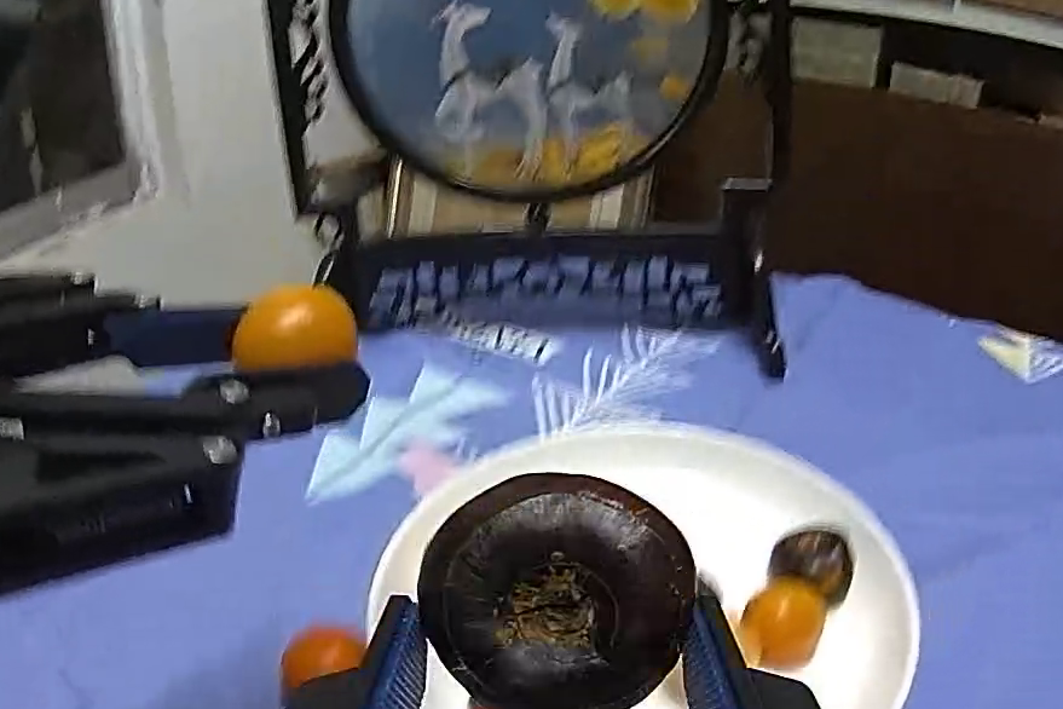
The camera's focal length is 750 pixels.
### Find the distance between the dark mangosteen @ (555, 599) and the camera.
~11.3 cm

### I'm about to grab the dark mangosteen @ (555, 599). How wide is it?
~4.2 cm

